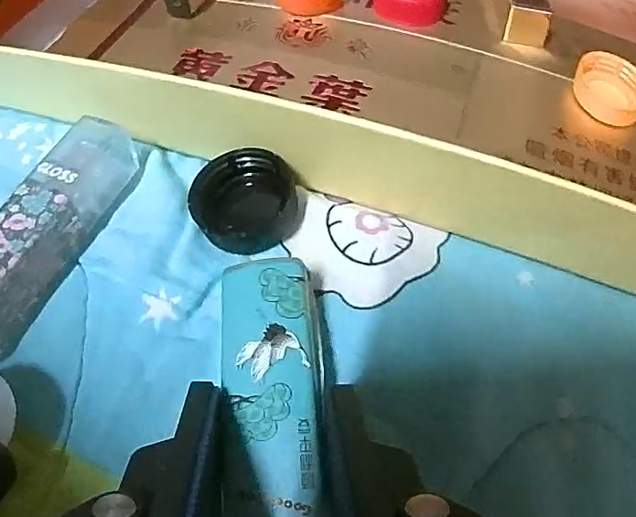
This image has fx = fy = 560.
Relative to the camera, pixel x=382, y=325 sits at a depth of 0.14 m.
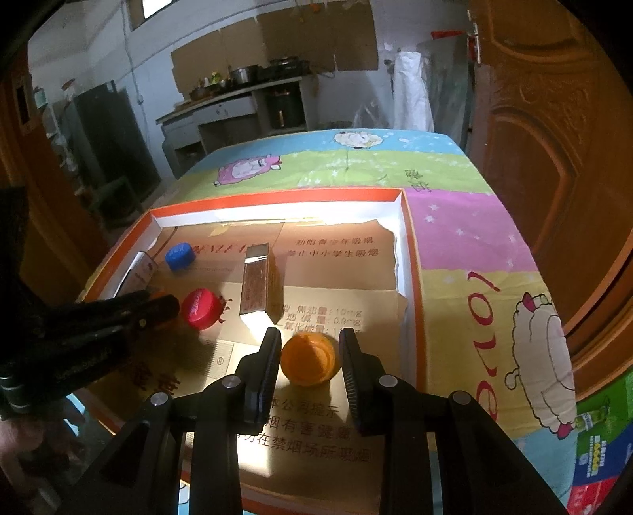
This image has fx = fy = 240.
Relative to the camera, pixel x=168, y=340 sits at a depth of 0.16 m.
